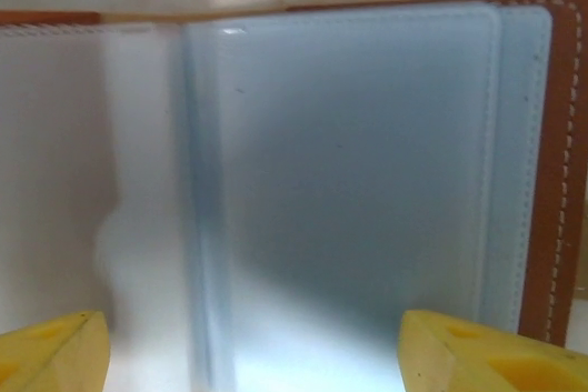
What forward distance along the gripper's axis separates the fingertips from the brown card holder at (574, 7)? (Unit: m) 0.017 m more.
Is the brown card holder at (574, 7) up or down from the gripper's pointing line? It's up in the gripper's frame.
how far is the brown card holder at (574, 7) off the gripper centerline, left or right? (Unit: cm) My estimate is 6.0 cm right.
